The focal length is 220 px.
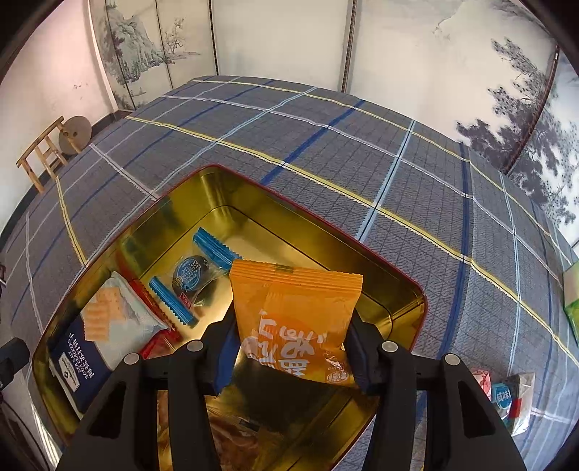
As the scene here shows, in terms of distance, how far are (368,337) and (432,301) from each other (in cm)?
10.6

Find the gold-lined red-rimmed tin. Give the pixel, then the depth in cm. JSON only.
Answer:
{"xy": [413, 294], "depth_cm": 10.7}

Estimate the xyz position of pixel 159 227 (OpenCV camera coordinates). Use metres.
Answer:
(-0.097, -0.014, 0.144)

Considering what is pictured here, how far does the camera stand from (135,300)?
0.374 feet

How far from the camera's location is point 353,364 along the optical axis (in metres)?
0.079

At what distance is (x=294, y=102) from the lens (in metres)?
0.325

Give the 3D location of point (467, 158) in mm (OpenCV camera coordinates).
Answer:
(303, -150, 269)

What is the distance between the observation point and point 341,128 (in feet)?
0.905

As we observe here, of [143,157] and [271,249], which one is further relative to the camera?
[143,157]

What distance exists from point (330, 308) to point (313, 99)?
1.238ft

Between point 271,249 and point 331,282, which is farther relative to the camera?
point 271,249

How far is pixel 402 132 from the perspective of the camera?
287mm

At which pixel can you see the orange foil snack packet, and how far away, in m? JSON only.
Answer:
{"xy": [295, 319], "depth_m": 0.088}

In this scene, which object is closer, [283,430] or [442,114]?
[283,430]

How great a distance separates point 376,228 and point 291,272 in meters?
0.119

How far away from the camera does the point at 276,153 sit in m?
0.237

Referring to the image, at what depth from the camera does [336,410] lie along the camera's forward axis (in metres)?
0.110

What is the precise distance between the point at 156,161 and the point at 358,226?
25.5 centimetres

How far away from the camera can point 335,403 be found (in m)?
0.113
